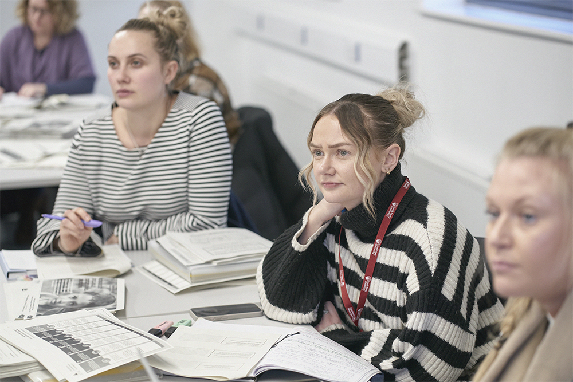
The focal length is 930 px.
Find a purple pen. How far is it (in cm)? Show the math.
Location: (85, 223)
Opposite edges: (42, 215), (101, 224)
Apparent span = √((101 − 42)² + (224 − 215)²) = 60 px
Real span ≈ 13.7 cm
Distance = focal length × real span ÷ apparent span = 930 × 13.7 ÷ 60 = 212.3 cm
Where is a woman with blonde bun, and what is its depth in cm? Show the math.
Location: (142, 154)
Opposite edges: (97, 254), (185, 31)
Apparent span = √((185 − 97)² + (254 − 31)²) = 240 px
Real span ≈ 60.5 cm
Distance = focal length × real span ÷ apparent span = 930 × 60.5 ÷ 240 = 234.4 cm
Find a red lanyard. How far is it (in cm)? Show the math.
Location: (371, 260)
Opposite edges: (346, 310), (407, 177)
Apparent span = √((407 − 346)² + (310 − 177)²) = 146 px
Real span ≈ 28.1 cm
Distance = focal length × real span ÷ apparent span = 930 × 28.1 ÷ 146 = 179.0 cm
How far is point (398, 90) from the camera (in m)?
1.83
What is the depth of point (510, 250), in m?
1.34
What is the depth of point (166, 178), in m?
2.34
